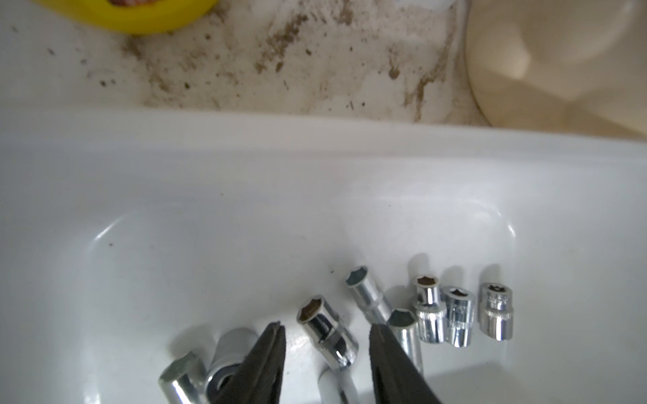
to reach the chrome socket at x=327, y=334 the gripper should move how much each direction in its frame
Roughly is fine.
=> right 0mm, down 8mm, forward 5mm
